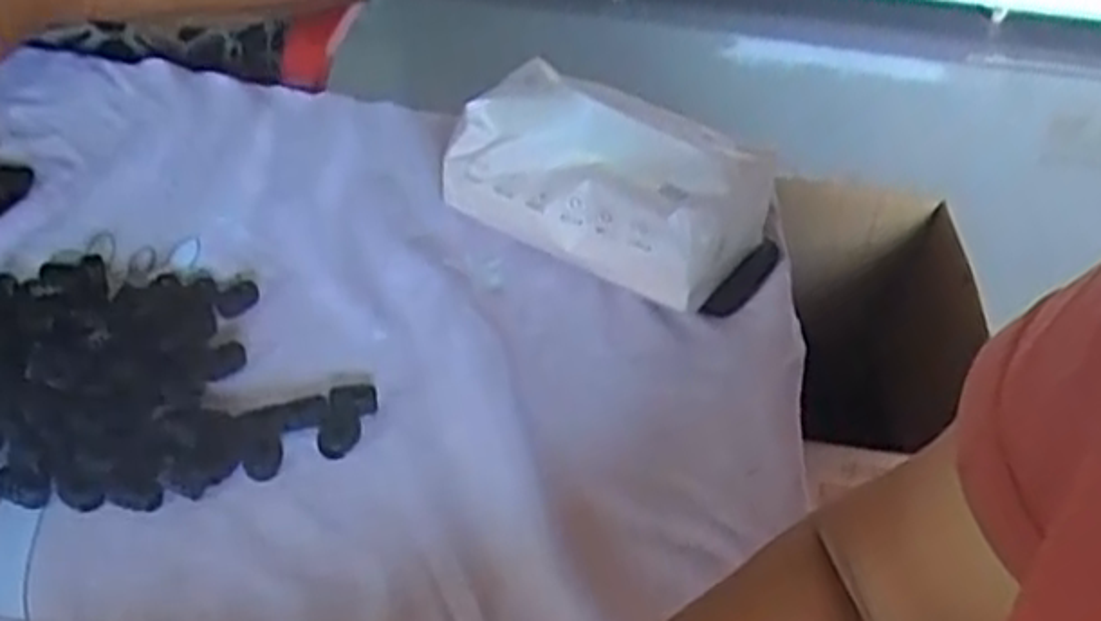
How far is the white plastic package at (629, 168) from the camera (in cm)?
61.3
